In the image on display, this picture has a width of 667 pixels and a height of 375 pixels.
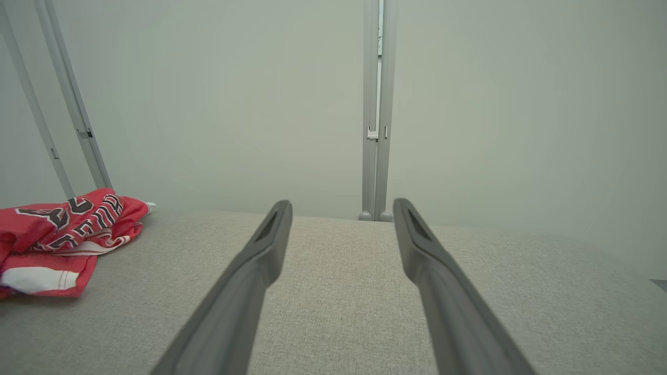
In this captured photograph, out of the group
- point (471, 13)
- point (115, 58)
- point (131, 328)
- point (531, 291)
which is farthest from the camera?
point (115, 58)

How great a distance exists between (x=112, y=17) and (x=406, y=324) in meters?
1.077

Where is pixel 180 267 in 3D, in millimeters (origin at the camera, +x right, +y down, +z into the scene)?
(-217, 116, 360)

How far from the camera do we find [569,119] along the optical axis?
612 millimetres

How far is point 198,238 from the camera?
0.432 meters

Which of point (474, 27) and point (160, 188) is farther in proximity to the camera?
point (160, 188)

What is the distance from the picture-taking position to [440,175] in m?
0.724

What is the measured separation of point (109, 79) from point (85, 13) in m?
0.198

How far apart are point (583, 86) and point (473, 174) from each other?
0.316m

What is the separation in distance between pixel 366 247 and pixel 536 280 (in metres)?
0.230

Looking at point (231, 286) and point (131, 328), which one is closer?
point (231, 286)

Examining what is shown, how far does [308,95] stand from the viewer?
705 millimetres

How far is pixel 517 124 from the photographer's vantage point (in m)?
0.640

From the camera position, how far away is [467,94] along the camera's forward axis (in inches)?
25.15

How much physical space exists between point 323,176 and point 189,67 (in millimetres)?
507

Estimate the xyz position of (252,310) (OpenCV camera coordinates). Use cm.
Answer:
(-2.2, 3.5, 7.1)

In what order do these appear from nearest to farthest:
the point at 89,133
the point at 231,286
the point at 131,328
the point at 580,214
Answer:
the point at 231,286 → the point at 131,328 → the point at 580,214 → the point at 89,133

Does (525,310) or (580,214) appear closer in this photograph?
(525,310)

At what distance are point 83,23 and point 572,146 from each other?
1.446 m

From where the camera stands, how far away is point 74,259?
0.363 metres

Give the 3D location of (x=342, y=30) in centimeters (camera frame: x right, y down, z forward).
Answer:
(2.5, -38.9, 63.2)

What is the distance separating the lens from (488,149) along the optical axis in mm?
675

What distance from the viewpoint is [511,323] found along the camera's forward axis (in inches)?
10.58
